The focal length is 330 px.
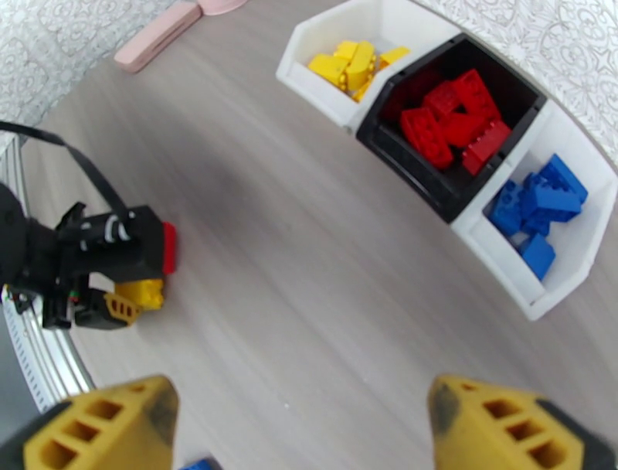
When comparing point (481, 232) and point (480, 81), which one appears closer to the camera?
point (481, 232)

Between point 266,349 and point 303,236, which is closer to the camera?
point 266,349

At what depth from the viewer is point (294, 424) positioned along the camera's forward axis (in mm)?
248

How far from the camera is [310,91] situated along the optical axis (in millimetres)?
305

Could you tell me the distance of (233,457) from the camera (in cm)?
24.1

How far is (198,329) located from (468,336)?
24.9 centimetres

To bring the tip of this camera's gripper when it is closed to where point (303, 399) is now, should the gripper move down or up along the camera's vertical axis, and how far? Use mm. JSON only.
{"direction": "down", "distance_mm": 90}

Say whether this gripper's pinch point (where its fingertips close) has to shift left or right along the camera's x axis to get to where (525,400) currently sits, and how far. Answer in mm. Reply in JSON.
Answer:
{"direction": "right", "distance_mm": 57}

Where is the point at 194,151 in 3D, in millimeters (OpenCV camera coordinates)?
(-126, -98, 341)

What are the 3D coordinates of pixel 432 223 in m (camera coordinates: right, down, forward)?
(0.119, -0.013, 0.287)

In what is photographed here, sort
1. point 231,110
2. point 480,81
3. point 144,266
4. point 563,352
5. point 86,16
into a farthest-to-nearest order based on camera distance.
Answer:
point 86,16
point 231,110
point 480,81
point 563,352
point 144,266

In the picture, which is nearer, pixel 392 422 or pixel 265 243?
pixel 392 422

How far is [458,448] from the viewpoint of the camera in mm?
66

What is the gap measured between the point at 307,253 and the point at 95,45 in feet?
2.070

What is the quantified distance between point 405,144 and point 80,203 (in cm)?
28.5

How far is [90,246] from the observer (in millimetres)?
189

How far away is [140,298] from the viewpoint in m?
0.265

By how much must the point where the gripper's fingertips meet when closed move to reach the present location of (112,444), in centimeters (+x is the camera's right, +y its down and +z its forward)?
(-4.6, -0.3, -4.0)

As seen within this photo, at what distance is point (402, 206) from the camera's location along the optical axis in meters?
0.296

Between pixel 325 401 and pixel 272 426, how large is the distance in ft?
0.176

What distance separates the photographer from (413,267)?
0.912 ft

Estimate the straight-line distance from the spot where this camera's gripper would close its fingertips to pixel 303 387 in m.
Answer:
0.185

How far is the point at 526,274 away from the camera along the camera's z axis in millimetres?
222

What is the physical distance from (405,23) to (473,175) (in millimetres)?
208

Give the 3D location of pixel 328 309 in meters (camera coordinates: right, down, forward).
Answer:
(0.020, 0.062, 0.276)

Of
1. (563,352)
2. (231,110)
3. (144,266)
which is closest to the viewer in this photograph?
(144,266)
